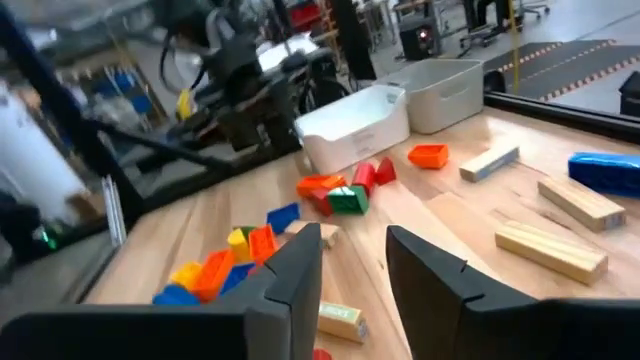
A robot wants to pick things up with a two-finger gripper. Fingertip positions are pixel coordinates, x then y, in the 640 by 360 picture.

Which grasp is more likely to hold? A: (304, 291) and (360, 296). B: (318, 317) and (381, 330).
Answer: B

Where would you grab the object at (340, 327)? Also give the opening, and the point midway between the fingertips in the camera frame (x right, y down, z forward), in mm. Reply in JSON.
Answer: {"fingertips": [[335, 354], [355, 304]], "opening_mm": 48, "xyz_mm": [18, 122, 271]}

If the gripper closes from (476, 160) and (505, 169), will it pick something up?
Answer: Yes

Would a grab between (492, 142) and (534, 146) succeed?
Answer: No

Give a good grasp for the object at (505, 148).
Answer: [[457, 178], [522, 151]]

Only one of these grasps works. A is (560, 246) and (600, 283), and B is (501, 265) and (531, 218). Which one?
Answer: B

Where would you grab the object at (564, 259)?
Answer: [[529, 267], [563, 234]]

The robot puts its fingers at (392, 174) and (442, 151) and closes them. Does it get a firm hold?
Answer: No

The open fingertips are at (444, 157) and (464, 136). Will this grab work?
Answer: No

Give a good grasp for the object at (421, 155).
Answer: [[402, 172], [451, 148]]

